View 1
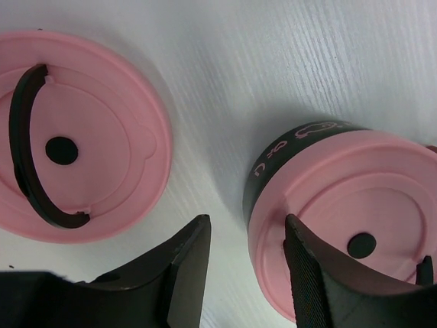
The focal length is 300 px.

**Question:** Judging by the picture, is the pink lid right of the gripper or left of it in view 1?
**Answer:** right

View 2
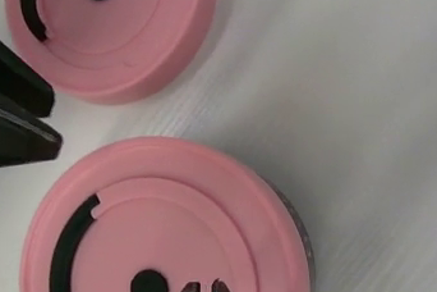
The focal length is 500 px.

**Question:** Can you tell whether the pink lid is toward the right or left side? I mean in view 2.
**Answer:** left

